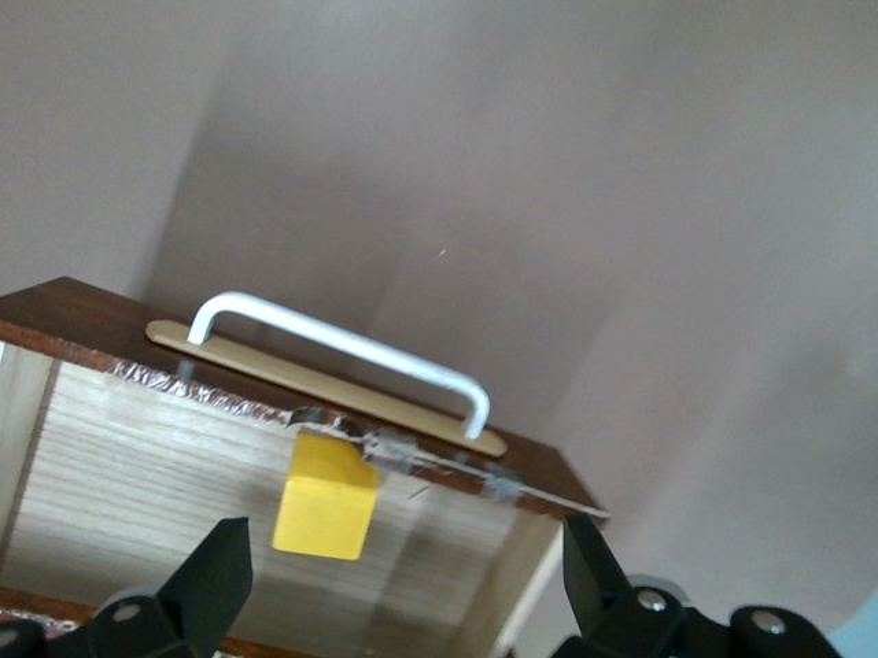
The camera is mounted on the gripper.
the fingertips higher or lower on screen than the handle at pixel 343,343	lower
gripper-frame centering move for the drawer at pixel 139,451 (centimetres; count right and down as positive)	-17, 3
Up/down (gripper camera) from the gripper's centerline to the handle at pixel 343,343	up
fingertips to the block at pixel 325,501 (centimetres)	14
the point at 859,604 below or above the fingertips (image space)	below
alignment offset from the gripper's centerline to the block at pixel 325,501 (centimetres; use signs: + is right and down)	-5, 5
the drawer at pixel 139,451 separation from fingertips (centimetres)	23
